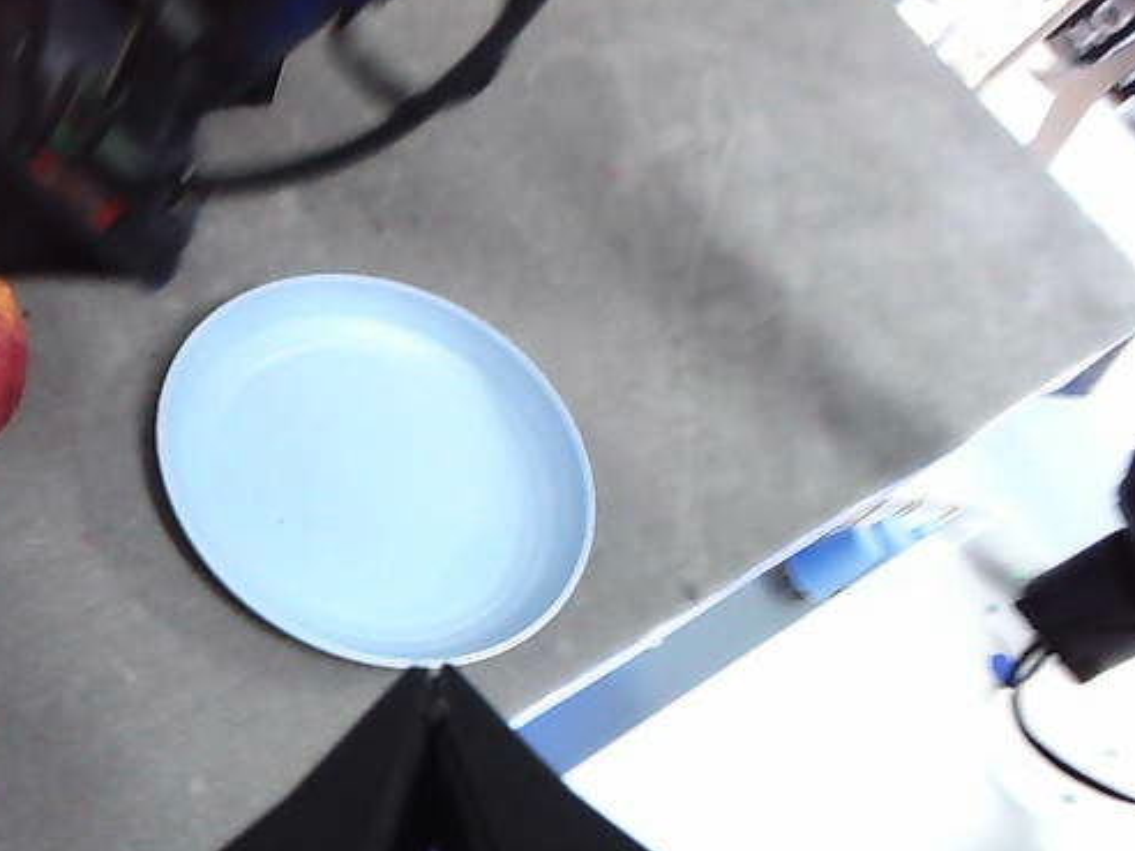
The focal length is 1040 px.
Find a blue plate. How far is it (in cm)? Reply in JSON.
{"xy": [379, 476], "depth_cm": 46.6}
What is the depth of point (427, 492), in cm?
47.1
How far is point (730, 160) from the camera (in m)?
0.701
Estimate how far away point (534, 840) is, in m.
0.086
